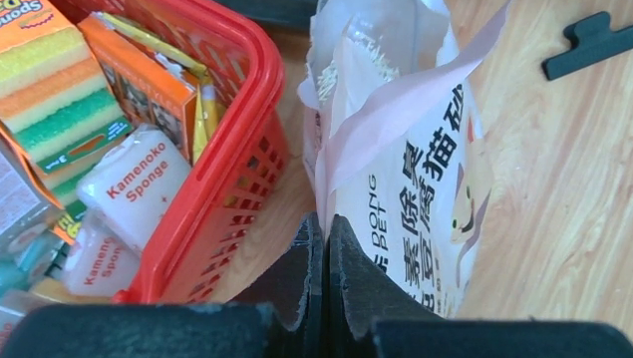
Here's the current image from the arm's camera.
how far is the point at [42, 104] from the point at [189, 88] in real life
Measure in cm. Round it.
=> approximately 10 centimetres
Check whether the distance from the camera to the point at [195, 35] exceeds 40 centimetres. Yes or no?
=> no
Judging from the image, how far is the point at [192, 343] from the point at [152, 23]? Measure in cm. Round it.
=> approximately 27 centimetres
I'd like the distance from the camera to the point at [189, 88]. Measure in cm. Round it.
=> approximately 29 centimetres
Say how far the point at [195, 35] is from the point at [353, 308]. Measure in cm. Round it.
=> approximately 20 centimetres
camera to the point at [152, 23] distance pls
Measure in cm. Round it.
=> approximately 26 centimetres
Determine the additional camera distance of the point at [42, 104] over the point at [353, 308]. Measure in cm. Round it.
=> approximately 22 centimetres
